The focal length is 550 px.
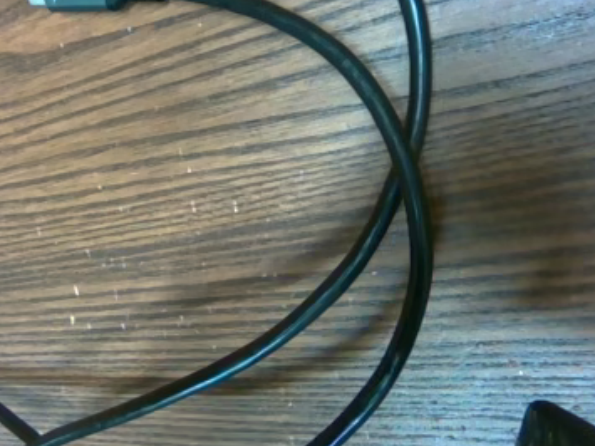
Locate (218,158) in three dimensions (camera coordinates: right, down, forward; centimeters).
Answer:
(-2.1, -1.7, 14.4)

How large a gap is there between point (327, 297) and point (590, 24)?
0.260 feet

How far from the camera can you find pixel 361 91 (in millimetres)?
123

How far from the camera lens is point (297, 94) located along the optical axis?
5.27 inches

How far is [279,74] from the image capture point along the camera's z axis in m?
0.134

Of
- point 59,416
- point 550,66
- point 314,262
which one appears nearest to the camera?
point 550,66

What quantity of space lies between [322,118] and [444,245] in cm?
4.2

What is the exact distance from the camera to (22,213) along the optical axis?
0.171m

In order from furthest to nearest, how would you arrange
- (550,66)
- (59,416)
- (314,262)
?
(59,416)
(314,262)
(550,66)

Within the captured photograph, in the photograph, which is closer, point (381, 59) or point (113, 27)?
point (381, 59)

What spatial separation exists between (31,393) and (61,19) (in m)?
0.128

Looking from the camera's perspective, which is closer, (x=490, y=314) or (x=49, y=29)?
(x=490, y=314)

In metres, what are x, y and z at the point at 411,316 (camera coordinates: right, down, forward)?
(0.026, 0.021, 0.125)

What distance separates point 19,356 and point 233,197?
10.6 centimetres

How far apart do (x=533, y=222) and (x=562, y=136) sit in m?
0.019

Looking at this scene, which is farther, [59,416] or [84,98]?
[59,416]

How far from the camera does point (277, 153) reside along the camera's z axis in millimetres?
139

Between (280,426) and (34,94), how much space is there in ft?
0.404

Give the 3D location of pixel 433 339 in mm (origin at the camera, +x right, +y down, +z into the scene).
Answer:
(33, 28, 135)

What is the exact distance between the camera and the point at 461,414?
0.136m

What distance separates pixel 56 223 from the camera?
16.7cm

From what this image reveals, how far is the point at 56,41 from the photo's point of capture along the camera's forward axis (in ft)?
0.506

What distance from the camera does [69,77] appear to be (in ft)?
0.508
